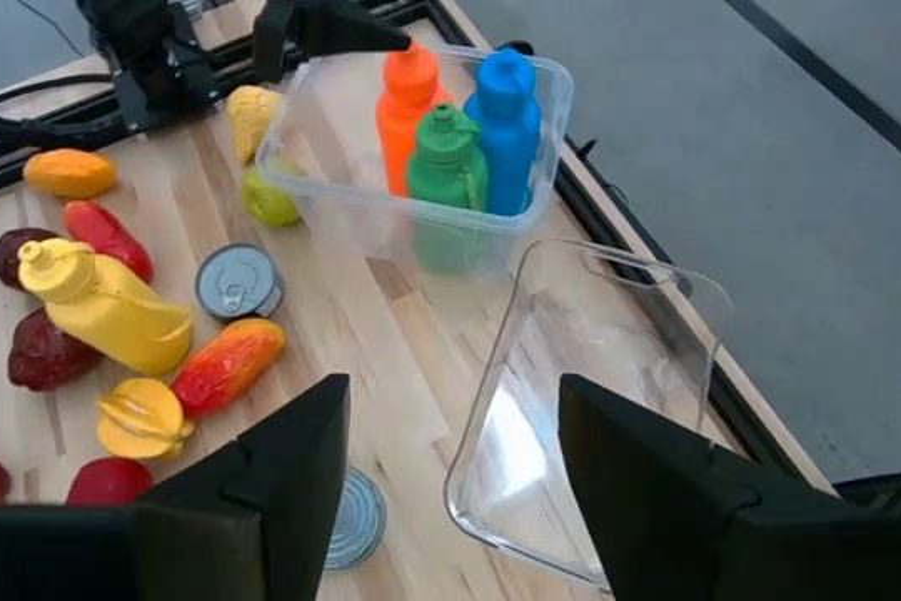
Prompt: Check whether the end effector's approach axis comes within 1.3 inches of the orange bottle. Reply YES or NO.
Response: NO

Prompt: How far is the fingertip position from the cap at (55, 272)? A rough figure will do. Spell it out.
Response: Sixteen inches

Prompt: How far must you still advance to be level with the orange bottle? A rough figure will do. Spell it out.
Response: Sixteen inches

